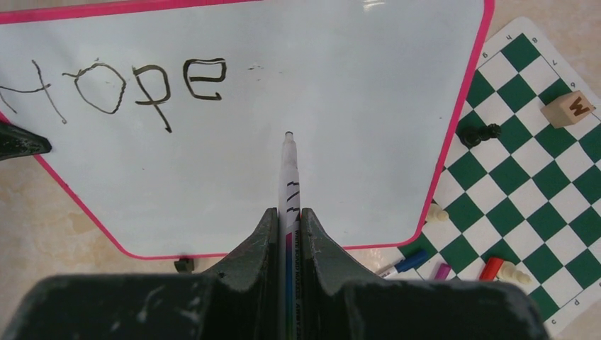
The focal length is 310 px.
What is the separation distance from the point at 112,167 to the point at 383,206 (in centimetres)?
25.6

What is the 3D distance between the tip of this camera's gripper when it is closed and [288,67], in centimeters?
10.9

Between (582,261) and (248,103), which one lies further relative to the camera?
(582,261)

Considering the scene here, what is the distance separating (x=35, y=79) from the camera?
210 millimetres

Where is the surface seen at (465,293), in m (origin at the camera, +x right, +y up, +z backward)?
(0.018, -0.013, -0.033)

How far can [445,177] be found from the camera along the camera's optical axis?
1.259ft

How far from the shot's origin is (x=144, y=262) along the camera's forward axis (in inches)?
15.54

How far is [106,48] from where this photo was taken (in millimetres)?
197

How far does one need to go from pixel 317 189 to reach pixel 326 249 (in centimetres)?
20.0

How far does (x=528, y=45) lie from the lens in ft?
1.262

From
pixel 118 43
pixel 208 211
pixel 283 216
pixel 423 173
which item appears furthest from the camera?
pixel 208 211

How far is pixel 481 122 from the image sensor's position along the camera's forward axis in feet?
1.260

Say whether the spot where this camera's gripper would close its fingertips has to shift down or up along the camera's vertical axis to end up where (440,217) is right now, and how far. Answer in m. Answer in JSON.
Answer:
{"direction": "down", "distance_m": 0.033}

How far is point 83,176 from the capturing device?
27.4 cm

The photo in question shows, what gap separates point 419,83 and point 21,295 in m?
0.537

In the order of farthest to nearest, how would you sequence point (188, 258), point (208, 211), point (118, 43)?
point (188, 258), point (208, 211), point (118, 43)

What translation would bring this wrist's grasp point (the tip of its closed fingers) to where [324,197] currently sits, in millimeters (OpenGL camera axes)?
(27, -5, -151)

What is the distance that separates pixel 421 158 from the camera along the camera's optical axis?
26.6 centimetres

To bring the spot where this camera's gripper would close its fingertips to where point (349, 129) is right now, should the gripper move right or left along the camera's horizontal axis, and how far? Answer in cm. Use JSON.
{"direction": "right", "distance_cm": 4.3}

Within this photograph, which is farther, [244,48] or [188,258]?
[188,258]

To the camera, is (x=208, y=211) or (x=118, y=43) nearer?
(x=118, y=43)

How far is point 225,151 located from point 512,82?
0.367m

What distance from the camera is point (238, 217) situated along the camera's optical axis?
320 mm

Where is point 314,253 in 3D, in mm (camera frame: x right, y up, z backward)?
(4, -23, -88)

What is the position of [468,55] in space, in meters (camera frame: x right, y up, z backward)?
(0.113, 0.079, -0.204)

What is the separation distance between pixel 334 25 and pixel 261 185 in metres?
0.154

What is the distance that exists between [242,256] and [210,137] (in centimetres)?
18.0
